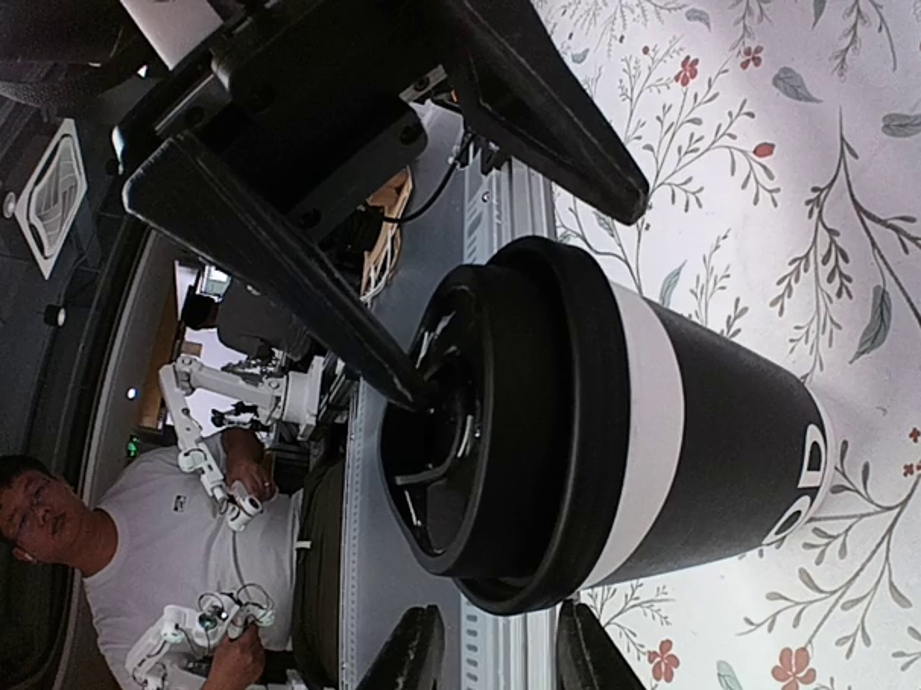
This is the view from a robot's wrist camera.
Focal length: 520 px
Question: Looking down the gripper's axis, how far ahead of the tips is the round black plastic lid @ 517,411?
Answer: ~8 mm

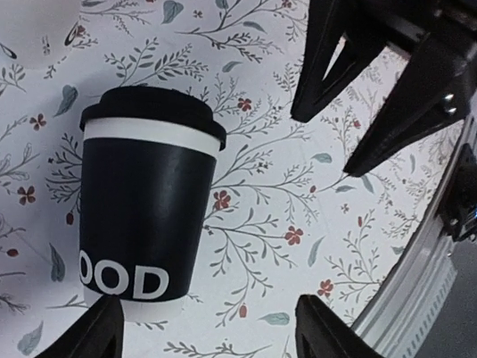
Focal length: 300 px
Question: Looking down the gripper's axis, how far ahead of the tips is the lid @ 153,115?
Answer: ~73 mm

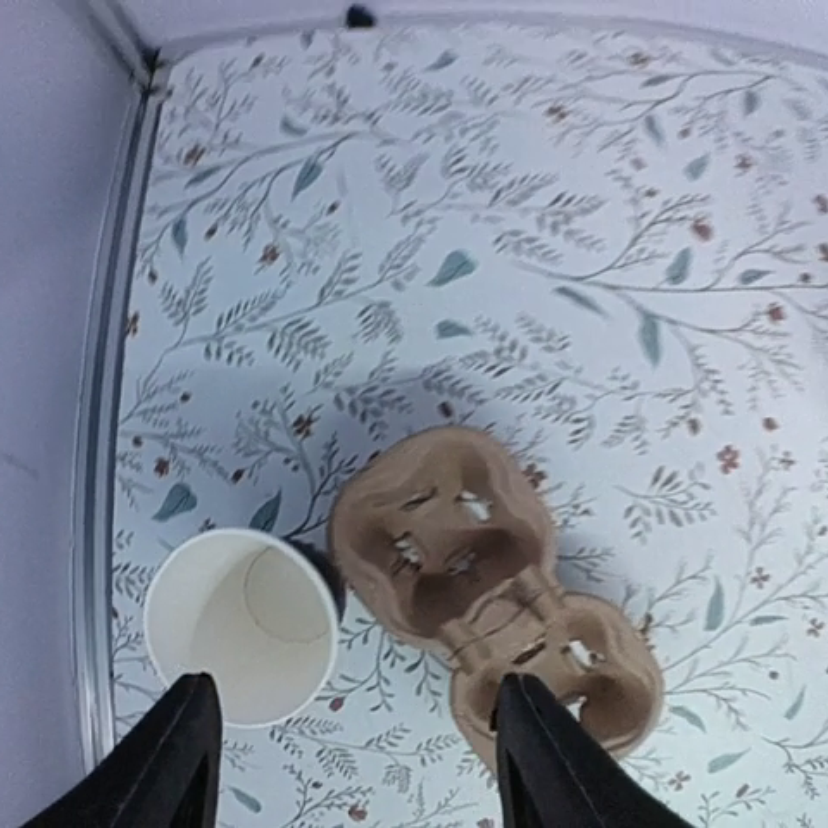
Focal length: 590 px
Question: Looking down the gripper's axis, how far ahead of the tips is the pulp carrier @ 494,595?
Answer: ~152 mm

